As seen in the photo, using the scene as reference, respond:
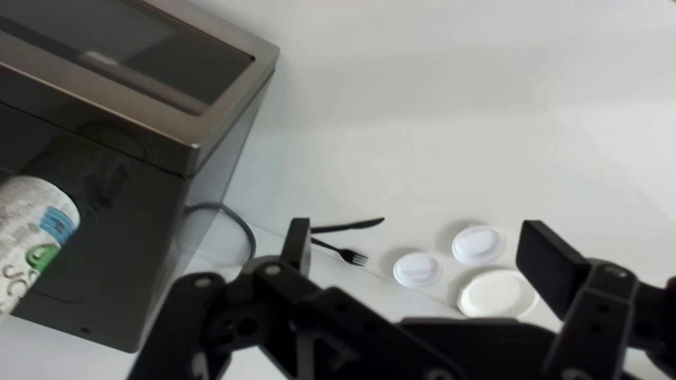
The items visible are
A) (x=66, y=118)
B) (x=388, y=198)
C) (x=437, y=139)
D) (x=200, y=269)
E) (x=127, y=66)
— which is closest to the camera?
(x=66, y=118)

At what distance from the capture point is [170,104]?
0.990 ft

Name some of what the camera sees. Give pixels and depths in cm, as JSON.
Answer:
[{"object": "black fork", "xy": [353, 258], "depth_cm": 71.8}, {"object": "black knife", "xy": [348, 226], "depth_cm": 68.9}]

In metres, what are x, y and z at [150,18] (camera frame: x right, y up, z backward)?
(-0.204, 0.188, -0.417)

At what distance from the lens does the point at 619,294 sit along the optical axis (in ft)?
0.34

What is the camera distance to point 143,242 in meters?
0.34

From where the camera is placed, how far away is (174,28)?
1.384ft

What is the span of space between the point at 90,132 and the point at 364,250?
0.52 meters

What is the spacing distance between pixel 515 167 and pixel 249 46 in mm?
420

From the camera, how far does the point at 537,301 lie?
0.74 m

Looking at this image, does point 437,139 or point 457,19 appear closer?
point 457,19

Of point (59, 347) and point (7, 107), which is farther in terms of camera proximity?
point (59, 347)

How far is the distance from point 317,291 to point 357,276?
673mm

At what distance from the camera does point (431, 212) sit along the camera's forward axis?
654mm

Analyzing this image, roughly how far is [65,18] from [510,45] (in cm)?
48.6

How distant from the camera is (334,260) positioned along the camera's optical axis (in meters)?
0.74

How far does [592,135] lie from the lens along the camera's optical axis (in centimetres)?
55.0

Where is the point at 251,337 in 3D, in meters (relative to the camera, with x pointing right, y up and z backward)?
(-0.027, -0.043, -0.115)
